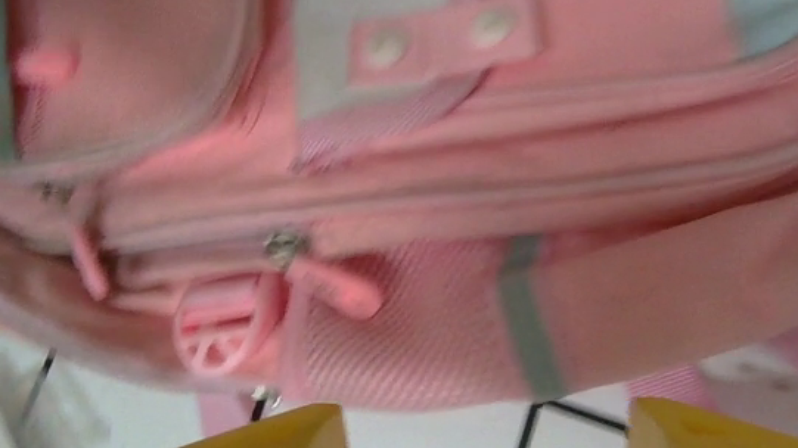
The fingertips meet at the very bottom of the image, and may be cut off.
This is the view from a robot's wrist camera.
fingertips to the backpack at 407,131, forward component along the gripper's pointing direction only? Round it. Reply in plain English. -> Approx. 9 cm.
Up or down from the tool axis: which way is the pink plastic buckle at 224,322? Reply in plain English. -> It's down in the gripper's frame.
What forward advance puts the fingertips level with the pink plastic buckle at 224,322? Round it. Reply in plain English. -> The pink plastic buckle at 224,322 is 8 cm ahead.
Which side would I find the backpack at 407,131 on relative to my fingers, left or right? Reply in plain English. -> left
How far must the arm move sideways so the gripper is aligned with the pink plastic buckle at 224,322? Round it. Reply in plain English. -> Approximately 8 cm left.
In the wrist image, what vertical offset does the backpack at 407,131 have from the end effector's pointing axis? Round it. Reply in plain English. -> Looks like 2 cm up.
